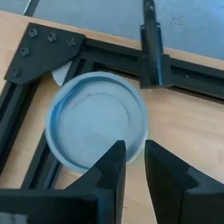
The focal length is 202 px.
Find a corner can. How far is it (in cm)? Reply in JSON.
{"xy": [94, 118], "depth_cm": 13.2}
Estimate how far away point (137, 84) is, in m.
0.18
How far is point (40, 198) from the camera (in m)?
0.04
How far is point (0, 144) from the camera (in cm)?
18.0
